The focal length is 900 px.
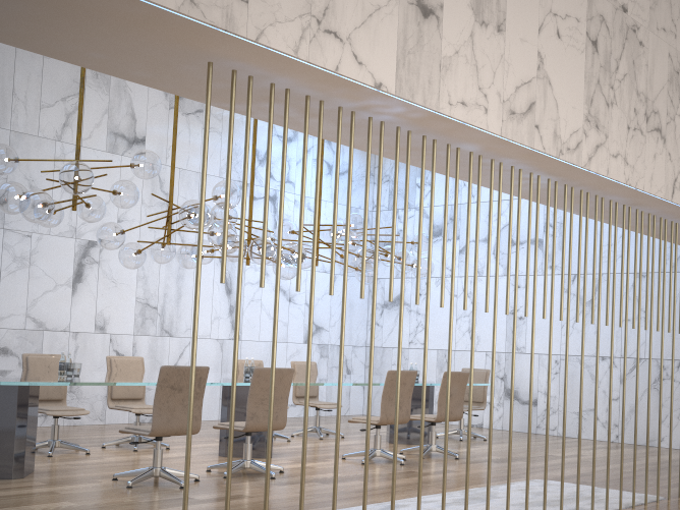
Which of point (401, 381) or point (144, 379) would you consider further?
point (401, 381)

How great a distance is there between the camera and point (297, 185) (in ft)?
50.4

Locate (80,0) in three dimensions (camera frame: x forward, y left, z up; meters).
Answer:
(3.62, 1.01, 0.99)

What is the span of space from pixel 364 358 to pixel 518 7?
37.5ft

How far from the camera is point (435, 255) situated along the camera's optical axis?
1565cm

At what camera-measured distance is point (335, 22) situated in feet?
14.3

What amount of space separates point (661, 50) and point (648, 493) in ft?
12.9

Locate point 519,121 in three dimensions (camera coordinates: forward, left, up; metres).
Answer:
(5.54, -1.10, 0.81)

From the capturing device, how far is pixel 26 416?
755 centimetres

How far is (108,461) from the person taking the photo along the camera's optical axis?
8.73 meters

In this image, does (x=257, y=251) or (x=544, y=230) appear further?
(x=544, y=230)

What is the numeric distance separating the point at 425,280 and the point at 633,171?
30.0 feet

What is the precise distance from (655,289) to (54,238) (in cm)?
837

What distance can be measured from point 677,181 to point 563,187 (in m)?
1.13

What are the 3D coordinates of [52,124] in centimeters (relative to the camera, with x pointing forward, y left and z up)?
(1211, 376, 170)

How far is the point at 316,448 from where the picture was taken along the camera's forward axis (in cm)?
1061

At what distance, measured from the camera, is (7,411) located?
7.48 meters

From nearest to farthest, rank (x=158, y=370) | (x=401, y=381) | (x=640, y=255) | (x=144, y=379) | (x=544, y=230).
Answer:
(x=640, y=255), (x=144, y=379), (x=401, y=381), (x=158, y=370), (x=544, y=230)

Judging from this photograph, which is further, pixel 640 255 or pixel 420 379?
pixel 420 379

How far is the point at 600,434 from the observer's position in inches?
519

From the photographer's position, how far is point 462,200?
15.4 meters

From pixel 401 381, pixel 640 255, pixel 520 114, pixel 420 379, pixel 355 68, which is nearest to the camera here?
pixel 355 68

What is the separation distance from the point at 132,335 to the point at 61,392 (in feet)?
10.8
